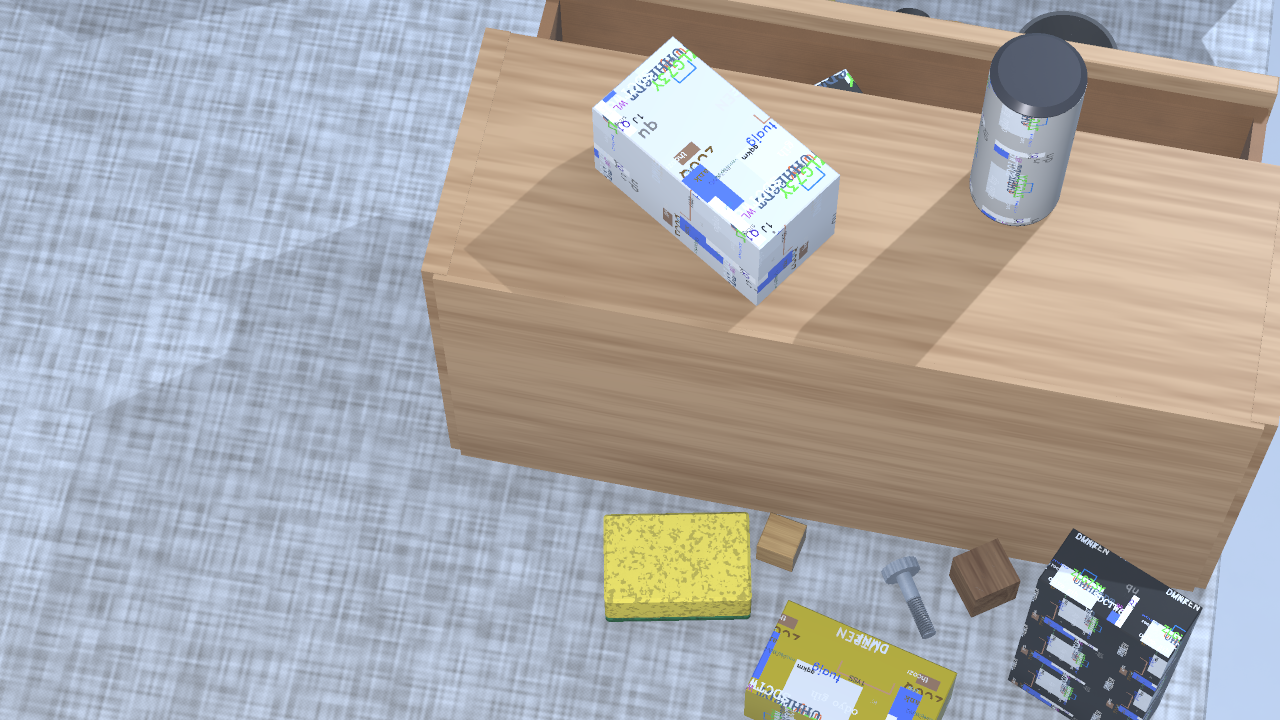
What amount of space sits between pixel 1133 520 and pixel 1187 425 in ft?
0.48

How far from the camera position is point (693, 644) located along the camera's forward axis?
6.232ft

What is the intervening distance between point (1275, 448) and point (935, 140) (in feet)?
3.72

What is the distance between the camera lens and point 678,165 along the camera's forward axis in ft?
5.49

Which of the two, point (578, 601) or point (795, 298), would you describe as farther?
point (578, 601)

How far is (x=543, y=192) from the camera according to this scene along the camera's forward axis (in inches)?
68.87

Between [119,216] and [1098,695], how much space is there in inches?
28.80

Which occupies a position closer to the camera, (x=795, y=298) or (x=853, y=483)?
(x=795, y=298)

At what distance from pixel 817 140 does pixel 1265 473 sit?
1151mm

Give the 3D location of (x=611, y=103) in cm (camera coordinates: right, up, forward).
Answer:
(-1.6, 14.5, 169.2)

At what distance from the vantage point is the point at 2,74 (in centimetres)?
208.3

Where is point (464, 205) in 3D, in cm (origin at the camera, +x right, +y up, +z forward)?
(-10.2, 9.0, 174.6)

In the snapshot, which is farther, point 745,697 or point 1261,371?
point 745,697

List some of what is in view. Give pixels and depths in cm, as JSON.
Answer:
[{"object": "box", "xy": [1101, 635], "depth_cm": 173.6}, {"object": "sponge", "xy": [677, 566], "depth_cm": 188.3}]

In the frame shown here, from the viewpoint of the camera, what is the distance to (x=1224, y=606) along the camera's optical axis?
2729 mm

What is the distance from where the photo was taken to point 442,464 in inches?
76.93

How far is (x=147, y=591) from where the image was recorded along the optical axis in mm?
1919

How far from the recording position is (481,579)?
6.298 feet
